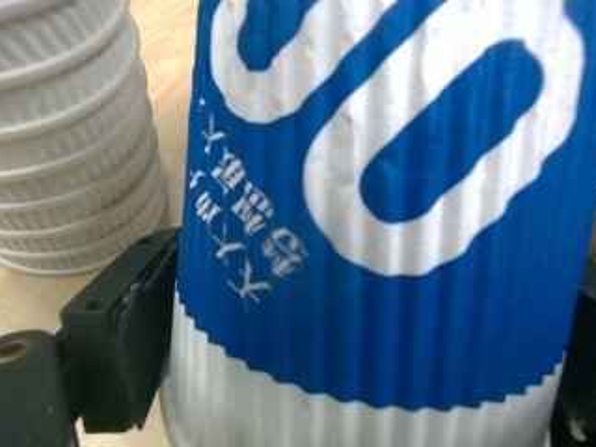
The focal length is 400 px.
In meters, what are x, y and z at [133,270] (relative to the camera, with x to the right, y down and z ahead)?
(-0.030, 0.009, 0.072)

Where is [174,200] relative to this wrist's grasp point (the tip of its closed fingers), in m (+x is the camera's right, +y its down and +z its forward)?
(-0.069, -0.017, 0.075)

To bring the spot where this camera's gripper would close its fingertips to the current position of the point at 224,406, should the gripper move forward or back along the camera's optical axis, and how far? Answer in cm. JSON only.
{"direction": "back", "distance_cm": 6.0}

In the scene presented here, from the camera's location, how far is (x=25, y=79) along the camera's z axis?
0.09m

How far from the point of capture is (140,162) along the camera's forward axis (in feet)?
0.47

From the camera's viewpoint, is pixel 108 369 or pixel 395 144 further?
pixel 108 369

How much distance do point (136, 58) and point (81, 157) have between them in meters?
0.04

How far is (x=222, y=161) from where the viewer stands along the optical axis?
4.5 cm

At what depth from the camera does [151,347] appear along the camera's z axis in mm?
71

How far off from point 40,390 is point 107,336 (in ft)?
0.04

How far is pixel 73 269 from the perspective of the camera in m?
0.16

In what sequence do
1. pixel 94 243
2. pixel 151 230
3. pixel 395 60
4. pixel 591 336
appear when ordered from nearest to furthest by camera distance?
pixel 395 60
pixel 591 336
pixel 94 243
pixel 151 230

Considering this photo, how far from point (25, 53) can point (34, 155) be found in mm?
30

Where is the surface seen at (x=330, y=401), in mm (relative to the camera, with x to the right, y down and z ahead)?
(4, 20, 46)

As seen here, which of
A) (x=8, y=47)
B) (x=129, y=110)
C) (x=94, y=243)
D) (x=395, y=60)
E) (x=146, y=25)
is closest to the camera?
(x=395, y=60)

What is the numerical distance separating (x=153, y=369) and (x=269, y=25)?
0.06 meters

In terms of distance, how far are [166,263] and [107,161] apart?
0.07m

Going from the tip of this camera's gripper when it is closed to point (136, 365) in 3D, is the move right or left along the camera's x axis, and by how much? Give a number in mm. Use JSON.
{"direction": "left", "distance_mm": 38}

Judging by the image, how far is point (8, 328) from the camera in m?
0.15

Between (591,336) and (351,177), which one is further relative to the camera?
(591,336)

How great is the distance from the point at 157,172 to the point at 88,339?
11.4 centimetres

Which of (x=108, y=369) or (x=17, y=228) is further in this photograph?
(x=17, y=228)

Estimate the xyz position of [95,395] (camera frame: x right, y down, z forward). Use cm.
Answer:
(-3.2, 2.7, 6.4)

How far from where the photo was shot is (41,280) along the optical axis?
158 mm

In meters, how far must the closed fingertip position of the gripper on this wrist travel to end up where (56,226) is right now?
0.09

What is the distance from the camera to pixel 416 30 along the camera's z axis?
0.04m

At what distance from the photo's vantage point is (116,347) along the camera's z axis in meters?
0.06
